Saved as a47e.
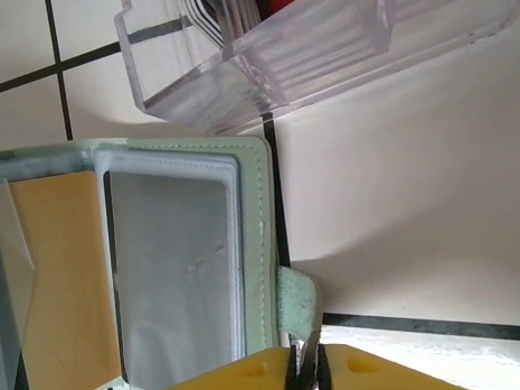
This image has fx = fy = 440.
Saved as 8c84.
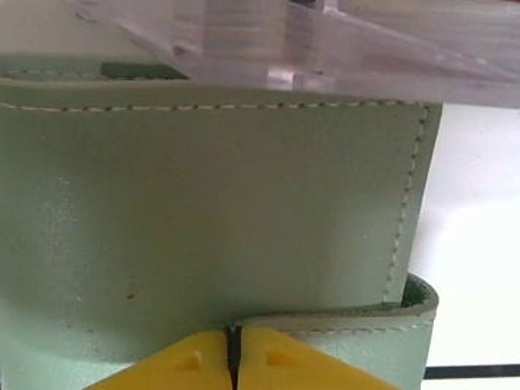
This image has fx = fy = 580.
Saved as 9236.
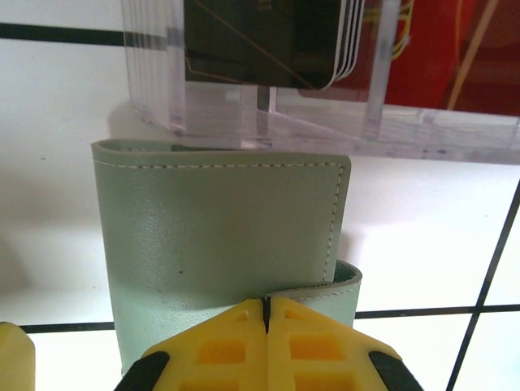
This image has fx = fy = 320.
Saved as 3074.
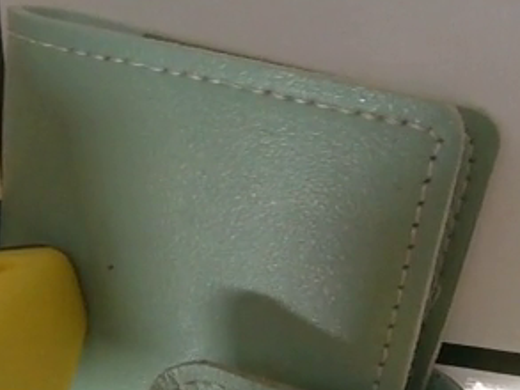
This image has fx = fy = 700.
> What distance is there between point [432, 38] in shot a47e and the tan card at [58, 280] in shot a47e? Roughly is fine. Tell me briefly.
About 15 cm apart.
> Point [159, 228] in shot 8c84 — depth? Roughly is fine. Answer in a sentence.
It's about 9 cm away.
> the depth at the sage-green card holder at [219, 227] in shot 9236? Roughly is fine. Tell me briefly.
Roughly 9 cm from the viewpoint.
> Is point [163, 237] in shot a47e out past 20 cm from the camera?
No
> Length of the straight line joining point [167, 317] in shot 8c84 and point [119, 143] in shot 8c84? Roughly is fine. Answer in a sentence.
It's about 3 cm.
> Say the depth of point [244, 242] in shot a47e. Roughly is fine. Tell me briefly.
Looks like 14 cm.
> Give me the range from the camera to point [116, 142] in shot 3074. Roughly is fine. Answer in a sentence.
The depth is 11 cm.
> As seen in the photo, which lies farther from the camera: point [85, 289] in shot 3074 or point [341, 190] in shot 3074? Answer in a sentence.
Point [85, 289] in shot 3074 is more distant.
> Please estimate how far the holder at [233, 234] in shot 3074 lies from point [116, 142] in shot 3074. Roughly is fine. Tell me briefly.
2 cm or so.
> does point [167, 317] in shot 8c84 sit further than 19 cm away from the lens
No
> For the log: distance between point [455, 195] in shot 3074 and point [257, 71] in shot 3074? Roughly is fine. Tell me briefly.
Straight line: 3 cm.
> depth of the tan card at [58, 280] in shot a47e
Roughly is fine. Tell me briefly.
16 cm, roughly.
